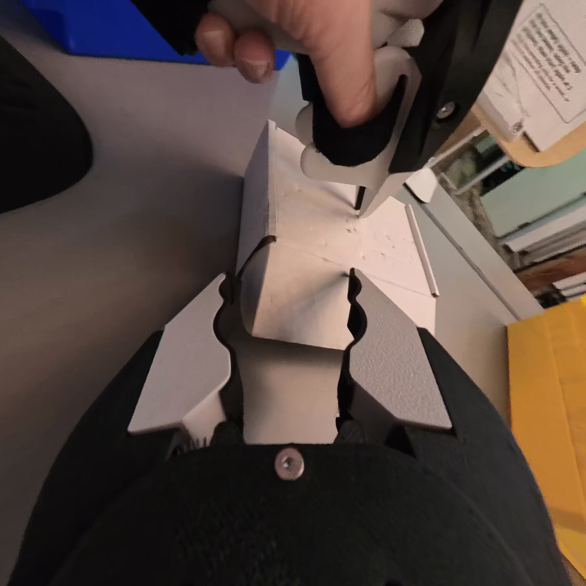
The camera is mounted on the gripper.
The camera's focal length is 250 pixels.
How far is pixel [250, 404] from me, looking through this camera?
I'd say 14.3 centimetres.
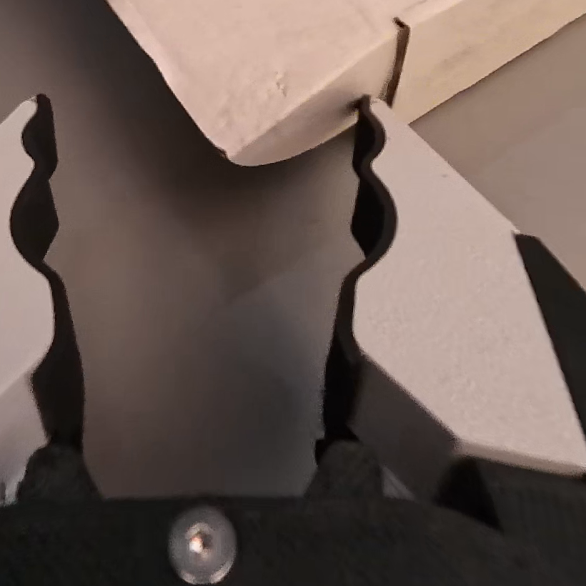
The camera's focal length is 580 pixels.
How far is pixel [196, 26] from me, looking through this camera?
I'd say 13.3 centimetres.
